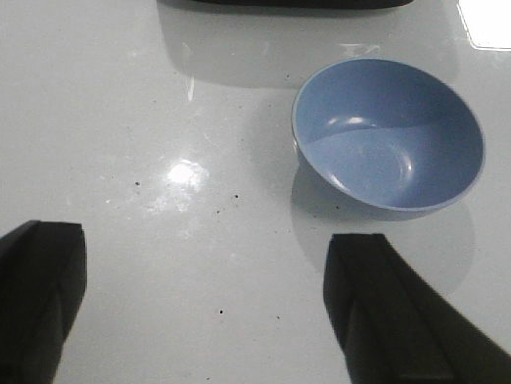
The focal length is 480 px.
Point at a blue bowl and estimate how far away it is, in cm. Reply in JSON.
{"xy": [383, 132], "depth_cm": 40.2}
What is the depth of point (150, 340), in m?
0.313
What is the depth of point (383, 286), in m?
0.090
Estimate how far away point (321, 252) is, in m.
0.350
